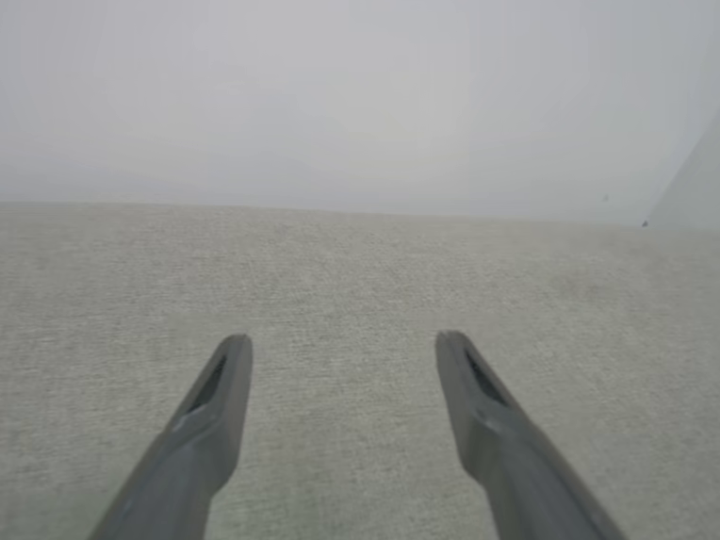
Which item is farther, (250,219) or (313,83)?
(313,83)

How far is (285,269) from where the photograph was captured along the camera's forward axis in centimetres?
25.9

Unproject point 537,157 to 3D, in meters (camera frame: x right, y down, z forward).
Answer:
(0.215, -0.137, 0.573)

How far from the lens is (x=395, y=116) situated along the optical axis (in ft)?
1.563

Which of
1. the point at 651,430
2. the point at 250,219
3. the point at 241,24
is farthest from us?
the point at 241,24

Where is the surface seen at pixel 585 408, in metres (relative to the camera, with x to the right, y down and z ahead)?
(0.103, 0.064, 0.214)

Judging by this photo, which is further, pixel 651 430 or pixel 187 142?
pixel 187 142

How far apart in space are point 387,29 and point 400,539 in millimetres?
410

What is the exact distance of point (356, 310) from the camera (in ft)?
0.787

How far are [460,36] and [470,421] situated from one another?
1.483 ft

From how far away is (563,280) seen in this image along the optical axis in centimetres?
30.5

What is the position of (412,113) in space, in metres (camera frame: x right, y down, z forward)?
(0.052, -0.162, 0.482)

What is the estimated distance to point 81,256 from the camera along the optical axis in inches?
9.34

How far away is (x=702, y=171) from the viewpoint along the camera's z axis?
0.700 metres

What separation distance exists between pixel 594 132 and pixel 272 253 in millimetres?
485

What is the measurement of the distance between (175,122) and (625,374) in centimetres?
39.3

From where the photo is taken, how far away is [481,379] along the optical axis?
0.288ft

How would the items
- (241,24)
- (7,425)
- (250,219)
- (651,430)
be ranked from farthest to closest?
(241,24) → (250,219) → (651,430) → (7,425)

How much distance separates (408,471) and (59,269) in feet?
0.636

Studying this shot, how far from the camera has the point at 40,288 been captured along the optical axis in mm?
213

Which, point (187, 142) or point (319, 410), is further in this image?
point (187, 142)

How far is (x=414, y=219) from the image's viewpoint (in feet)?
1.127

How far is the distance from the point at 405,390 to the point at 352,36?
34.0cm
